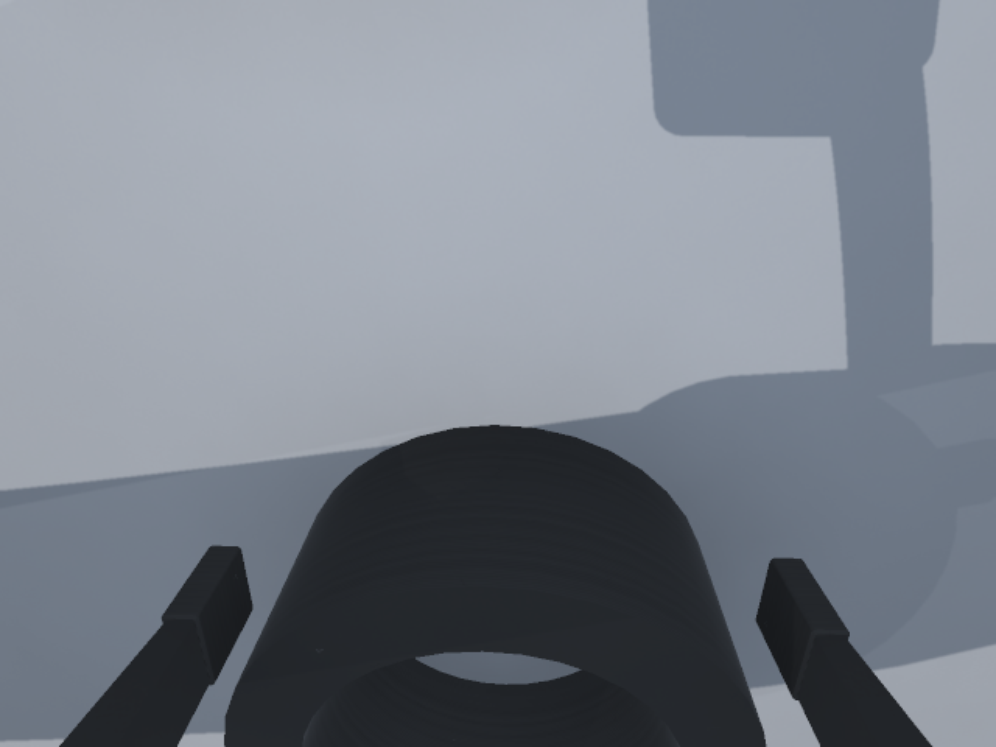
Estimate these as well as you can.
Is the separation between the spot at x=150, y=592 and the tool tip below 0.06 metres? -> no
In gripper-forward terms, how far away is the spot at x=883, y=385 from the tips? -> 0.021 metres
Relative to the gripper, how far over to the left or right is the spot at x=883, y=385? -> 0.081 metres right
How far should the hand move laterally to line up with the spot at x=84, y=548? -> 0.113 metres left
How far sideways, vertically and forward or back is the roll of tape at x=500, y=582 from the tool tip? -> 0.000 metres left / 0.021 metres up / 0.023 metres back
Gripper frame: the spot at x=883, y=385's up/down offset from the tool axis? -> 0.037 metres up
How far must the end effector move forward until its tips are level with the spot at x=84, y=548? -> 0.030 metres
